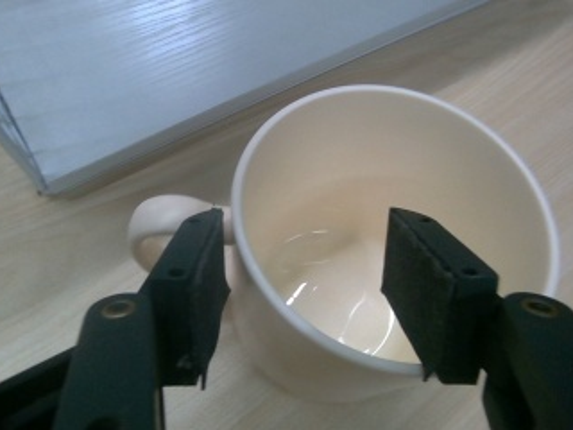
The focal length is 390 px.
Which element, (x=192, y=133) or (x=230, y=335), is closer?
(x=230, y=335)

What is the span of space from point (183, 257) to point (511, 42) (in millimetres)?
307

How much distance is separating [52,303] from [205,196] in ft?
0.27

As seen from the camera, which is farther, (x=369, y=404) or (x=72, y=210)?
(x=72, y=210)

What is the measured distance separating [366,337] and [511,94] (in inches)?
7.66

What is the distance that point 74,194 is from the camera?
188 mm

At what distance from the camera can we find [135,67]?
21.1 cm

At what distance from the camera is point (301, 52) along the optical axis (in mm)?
230

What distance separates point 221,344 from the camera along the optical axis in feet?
0.54

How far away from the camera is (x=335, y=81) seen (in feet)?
0.80

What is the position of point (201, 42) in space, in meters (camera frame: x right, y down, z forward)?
(-0.050, -0.101, 0.225)

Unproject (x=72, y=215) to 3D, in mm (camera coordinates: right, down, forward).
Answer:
(-103, 0, 183)

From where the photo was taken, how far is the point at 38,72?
20.1 centimetres

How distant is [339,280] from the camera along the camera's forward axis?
183 millimetres

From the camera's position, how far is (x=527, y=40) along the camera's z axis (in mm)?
289

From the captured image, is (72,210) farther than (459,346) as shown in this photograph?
Yes

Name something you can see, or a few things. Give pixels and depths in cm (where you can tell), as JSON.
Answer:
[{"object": "cream mug", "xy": [346, 226], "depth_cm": 18.7}, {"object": "handle", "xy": [160, 223]}]

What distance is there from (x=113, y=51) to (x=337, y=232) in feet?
0.53
